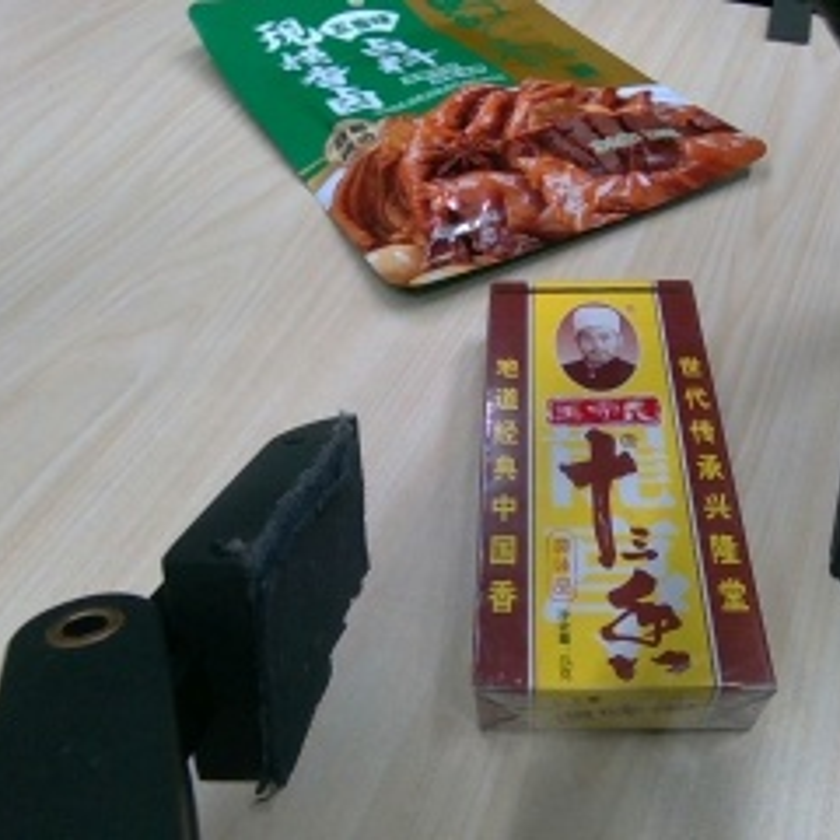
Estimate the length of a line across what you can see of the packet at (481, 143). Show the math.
True span ≈ 19.1 cm
Edges: (274, 143), (761, 143)
Span in the image = 761 − 274 = 487 px
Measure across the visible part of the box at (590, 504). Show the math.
True span ≈ 5.6 cm
Edges: (484, 504), (736, 504)
Span in the image = 736 − 484 = 252 px
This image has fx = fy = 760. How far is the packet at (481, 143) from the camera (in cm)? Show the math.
Depth = focal length × true span ÷ span in the image = 760 × 19.1 ÷ 487 = 29.8 cm
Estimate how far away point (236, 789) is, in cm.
15.4
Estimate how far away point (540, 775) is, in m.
0.156
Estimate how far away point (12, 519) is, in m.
0.195
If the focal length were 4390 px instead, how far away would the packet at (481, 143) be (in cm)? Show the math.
Depth = focal length × true span ÷ span in the image = 4390 × 19.1 ÷ 487 = 172.2 cm
